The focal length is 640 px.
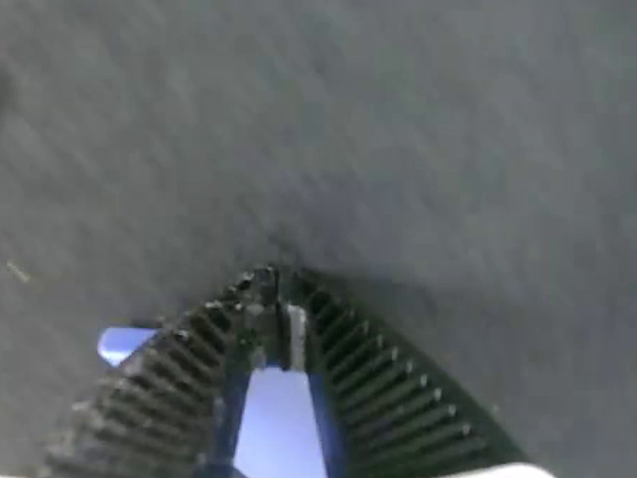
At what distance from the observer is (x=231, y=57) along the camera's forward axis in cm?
10.3

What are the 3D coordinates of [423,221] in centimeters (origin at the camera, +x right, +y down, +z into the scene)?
(2.0, -0.3, 12.0)

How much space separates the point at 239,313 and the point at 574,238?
65mm

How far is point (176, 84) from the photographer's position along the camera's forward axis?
0.104 metres

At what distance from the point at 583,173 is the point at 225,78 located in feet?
0.219

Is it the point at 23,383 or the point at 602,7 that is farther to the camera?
the point at 23,383

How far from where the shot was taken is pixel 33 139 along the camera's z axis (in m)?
0.107

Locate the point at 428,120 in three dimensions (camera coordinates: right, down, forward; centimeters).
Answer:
(1.9, -2.1, 11.1)

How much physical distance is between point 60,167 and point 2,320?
3.4 cm

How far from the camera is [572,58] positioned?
10.8 centimetres

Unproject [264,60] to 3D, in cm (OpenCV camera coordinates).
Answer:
(-0.9, -2.9, 10.3)

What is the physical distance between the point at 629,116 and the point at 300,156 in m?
0.058

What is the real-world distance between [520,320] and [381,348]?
0.040 m

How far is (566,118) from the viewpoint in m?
0.113

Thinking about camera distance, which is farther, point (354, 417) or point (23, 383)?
point (23, 383)

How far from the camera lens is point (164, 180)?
11.2cm

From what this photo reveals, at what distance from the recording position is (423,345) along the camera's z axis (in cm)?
13.3

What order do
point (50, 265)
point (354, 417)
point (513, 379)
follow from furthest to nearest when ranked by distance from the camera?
point (513, 379) → point (50, 265) → point (354, 417)

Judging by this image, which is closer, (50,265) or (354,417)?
(354,417)

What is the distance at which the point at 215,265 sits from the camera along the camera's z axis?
0.395 ft

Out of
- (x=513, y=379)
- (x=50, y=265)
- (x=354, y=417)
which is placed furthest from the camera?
(x=513, y=379)

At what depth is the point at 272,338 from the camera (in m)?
0.122

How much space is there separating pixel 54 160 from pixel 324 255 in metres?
0.050
